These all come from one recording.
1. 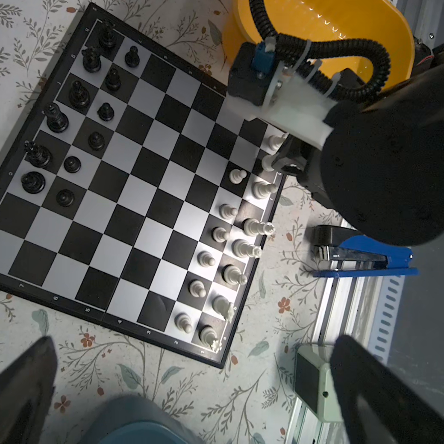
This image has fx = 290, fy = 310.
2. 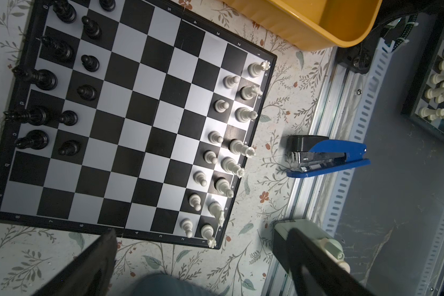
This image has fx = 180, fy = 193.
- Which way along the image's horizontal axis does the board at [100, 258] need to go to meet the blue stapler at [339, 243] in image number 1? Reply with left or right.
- right
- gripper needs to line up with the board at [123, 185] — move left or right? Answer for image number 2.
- left
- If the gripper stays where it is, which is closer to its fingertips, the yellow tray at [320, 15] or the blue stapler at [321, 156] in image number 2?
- the blue stapler
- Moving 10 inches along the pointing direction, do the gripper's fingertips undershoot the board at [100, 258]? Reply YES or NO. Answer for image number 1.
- NO
